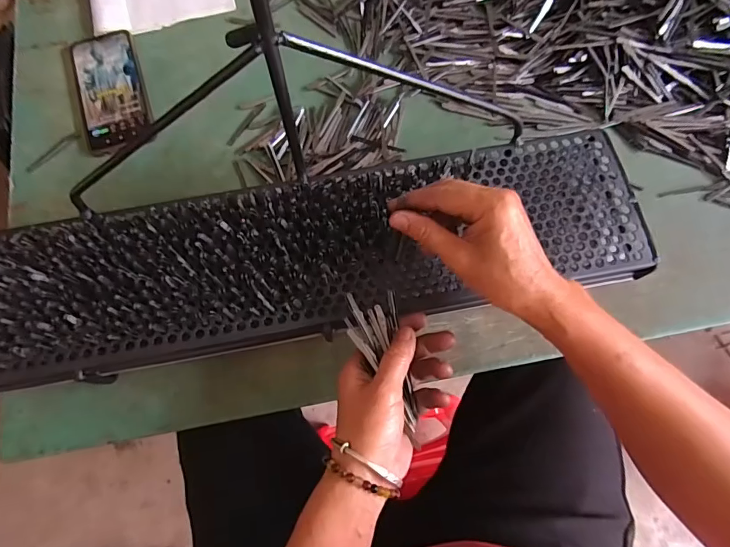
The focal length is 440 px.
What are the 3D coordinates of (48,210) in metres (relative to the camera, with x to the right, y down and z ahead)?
(-0.349, -0.069, 0.471)

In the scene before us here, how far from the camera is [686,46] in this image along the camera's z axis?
0.490 metres

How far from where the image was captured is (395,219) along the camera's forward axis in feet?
1.062

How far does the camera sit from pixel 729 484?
0.881ft

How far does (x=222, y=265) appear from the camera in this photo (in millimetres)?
367

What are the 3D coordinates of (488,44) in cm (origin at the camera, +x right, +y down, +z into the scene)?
(14.8, -27.5, 52.5)

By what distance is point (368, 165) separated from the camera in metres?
0.486

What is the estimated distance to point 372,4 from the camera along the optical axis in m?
0.549

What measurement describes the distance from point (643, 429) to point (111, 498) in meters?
1.083

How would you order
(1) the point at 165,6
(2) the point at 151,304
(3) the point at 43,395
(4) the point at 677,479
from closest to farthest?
(4) the point at 677,479, (2) the point at 151,304, (3) the point at 43,395, (1) the point at 165,6

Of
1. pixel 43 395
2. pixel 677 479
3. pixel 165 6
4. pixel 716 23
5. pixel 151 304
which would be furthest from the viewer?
pixel 165 6

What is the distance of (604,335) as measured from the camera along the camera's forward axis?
0.949 ft

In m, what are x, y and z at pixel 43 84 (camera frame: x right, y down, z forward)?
(-0.397, -0.233, 0.526)

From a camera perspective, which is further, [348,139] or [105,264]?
[348,139]

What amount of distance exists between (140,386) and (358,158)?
32.6 cm

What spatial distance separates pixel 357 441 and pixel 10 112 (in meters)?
0.551

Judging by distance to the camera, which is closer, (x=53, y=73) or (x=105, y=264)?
(x=105, y=264)

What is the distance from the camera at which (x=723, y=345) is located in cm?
105.4

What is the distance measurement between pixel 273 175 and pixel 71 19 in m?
0.369

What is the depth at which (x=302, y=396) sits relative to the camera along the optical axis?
42.8 centimetres

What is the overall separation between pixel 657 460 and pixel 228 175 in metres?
0.465

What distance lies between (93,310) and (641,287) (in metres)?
0.517

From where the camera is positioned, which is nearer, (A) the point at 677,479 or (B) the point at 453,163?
(A) the point at 677,479
